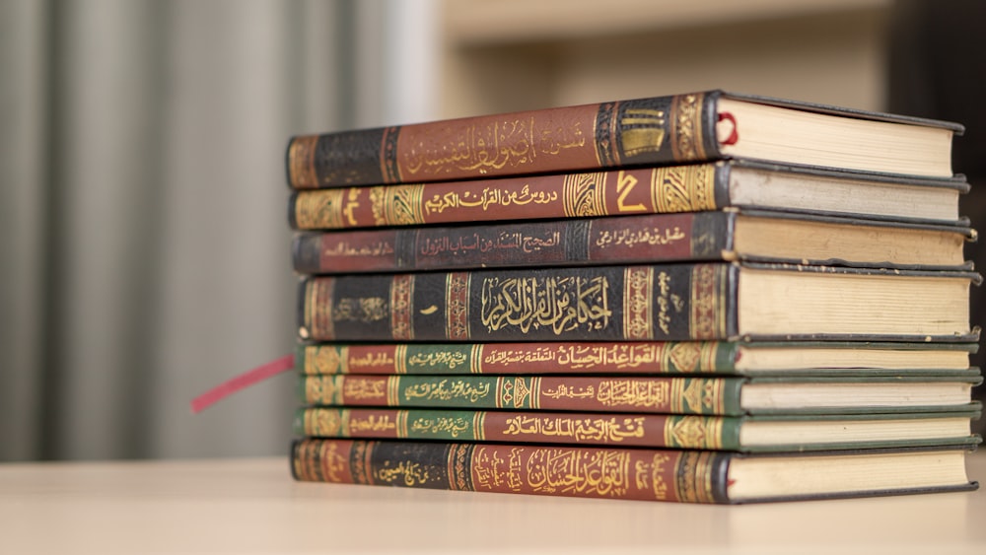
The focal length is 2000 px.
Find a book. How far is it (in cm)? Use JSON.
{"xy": [631, 468], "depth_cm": 83.0}
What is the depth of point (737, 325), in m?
0.800
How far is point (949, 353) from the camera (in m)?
0.879
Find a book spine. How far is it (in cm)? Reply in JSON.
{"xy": [531, 393], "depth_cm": 86.5}
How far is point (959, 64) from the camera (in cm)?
135.0
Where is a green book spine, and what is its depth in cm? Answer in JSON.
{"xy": [520, 357], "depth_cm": 86.7}
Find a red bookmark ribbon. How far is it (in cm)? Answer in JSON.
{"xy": [242, 381], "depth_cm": 101.4}
